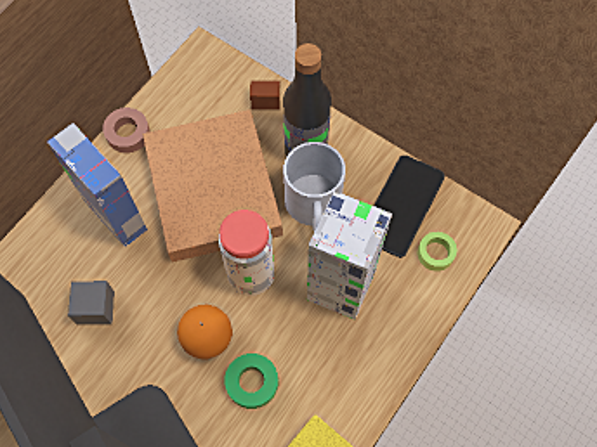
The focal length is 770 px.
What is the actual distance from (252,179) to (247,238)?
0.565ft

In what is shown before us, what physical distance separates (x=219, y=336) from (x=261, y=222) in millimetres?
155

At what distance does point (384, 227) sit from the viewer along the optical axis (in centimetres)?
82.2

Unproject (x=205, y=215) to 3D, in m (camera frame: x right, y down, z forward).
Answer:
(-0.122, -0.010, 1.001)

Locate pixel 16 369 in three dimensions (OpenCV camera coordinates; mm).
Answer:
(-235, 122, 633)

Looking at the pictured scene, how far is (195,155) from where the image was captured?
3.400ft

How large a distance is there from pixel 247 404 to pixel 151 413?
0.12m

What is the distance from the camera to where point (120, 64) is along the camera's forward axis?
1358 mm

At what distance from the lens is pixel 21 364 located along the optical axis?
66.5 cm

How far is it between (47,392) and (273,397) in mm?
319

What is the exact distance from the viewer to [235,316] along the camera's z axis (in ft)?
3.24

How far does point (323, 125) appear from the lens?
969mm

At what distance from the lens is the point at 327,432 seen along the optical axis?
0.90 metres

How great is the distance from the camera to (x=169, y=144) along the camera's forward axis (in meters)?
1.04
